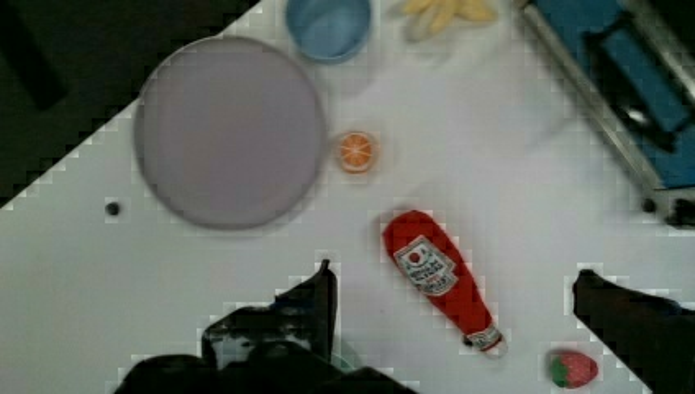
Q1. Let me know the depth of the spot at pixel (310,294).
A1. That's 133 mm.

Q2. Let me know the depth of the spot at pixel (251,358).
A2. That's 102 mm.

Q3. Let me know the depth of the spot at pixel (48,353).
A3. That's 627 mm.

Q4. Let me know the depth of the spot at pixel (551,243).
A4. That's 650 mm.

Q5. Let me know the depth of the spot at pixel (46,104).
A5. That's 1091 mm.

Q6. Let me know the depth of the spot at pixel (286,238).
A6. That's 640 mm.

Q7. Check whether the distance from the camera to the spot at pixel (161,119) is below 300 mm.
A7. no

